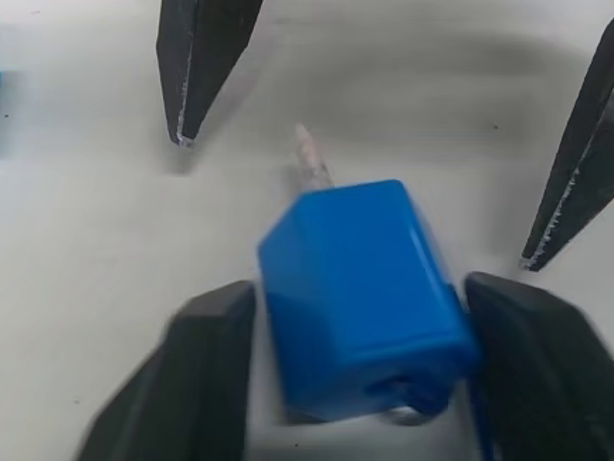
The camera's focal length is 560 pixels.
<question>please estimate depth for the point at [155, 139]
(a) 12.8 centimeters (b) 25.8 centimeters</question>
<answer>a</answer>
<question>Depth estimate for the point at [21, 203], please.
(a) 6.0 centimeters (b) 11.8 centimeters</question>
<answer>b</answer>
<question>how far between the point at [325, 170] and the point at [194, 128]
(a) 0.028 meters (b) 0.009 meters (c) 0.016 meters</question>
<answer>a</answer>
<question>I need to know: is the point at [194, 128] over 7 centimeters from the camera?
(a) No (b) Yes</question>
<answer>b</answer>
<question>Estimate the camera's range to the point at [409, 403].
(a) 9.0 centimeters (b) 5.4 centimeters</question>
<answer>a</answer>
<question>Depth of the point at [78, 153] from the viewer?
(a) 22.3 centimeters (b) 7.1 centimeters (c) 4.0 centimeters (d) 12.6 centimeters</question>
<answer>d</answer>
